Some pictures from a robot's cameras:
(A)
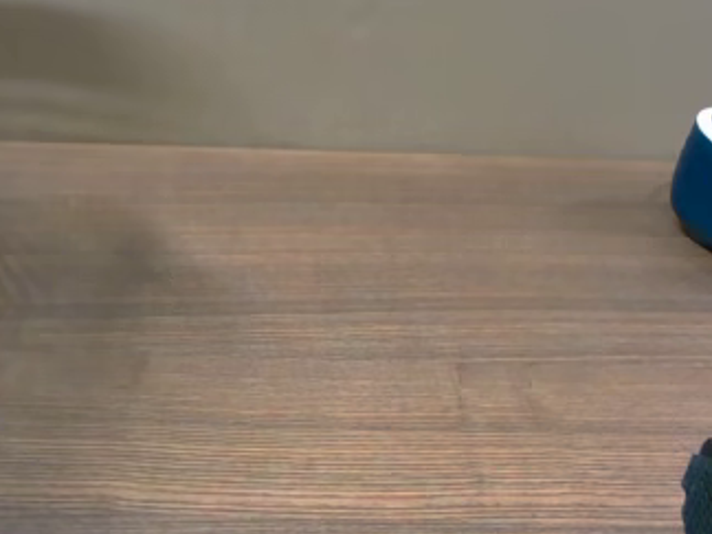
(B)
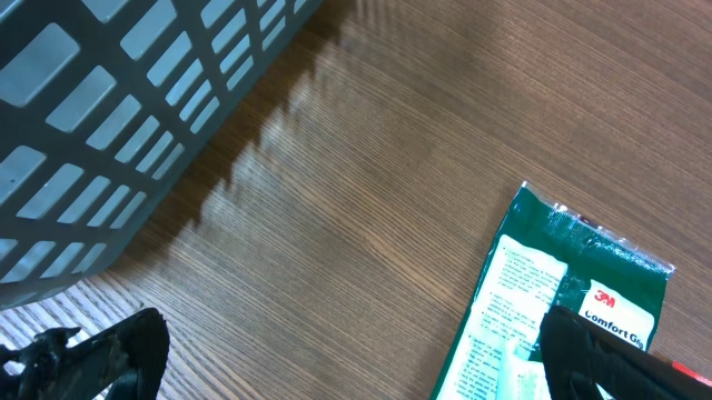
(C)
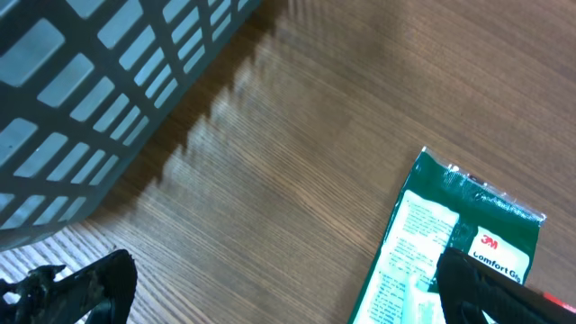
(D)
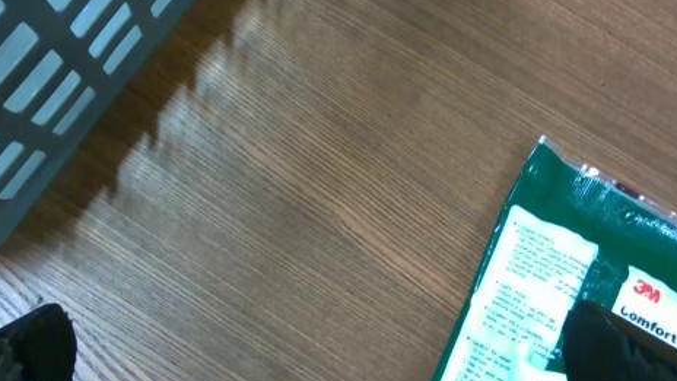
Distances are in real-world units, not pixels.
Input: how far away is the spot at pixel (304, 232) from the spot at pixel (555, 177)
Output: 0.150 meters
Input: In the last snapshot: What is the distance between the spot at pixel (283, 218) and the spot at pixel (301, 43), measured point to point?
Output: 0.108 meters
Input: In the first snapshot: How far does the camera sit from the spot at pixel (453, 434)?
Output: 0.341 meters
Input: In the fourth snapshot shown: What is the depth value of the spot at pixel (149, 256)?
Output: 0.258 meters
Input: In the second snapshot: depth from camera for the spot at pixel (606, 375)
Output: 0.068 meters
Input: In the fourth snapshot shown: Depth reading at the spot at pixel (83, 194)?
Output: 0.259 meters
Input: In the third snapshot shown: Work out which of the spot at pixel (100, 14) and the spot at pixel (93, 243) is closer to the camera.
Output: the spot at pixel (100, 14)
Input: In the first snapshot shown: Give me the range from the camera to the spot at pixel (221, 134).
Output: 0.619 meters
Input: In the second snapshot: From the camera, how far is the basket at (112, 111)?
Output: 0.151 meters
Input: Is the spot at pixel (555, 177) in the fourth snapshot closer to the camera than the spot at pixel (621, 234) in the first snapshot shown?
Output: yes
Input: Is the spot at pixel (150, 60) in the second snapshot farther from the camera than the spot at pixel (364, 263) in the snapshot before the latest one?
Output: no
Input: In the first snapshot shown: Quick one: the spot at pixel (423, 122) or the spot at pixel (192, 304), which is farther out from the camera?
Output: the spot at pixel (423, 122)
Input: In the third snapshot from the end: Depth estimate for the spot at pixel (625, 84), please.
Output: 0.315 meters
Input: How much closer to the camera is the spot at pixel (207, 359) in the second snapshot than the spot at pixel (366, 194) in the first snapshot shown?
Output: 0.294 meters
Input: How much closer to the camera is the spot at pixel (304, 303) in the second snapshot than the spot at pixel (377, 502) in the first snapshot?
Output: 0.047 meters
